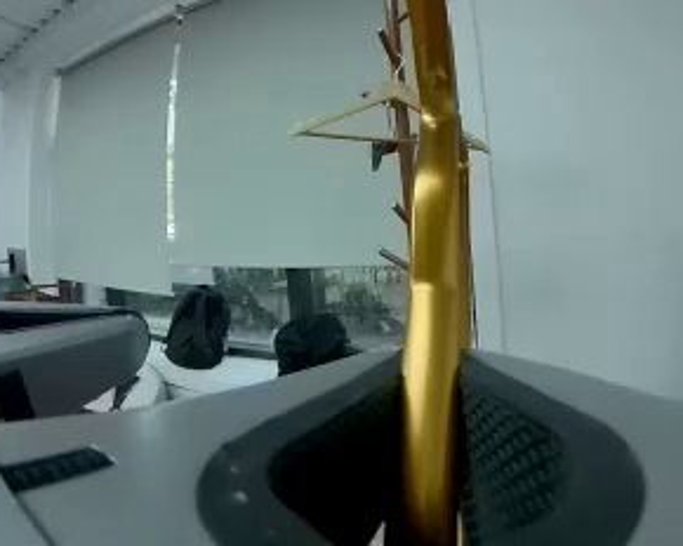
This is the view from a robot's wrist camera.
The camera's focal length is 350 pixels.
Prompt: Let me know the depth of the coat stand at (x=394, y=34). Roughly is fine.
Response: 0.70m

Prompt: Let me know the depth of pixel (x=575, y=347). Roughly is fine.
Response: 1.15m

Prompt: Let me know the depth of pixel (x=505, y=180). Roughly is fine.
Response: 1.14m

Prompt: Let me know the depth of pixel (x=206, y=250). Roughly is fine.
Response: 2.03m

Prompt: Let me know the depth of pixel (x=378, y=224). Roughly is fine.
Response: 1.57m

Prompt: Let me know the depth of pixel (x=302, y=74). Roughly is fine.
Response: 1.60m

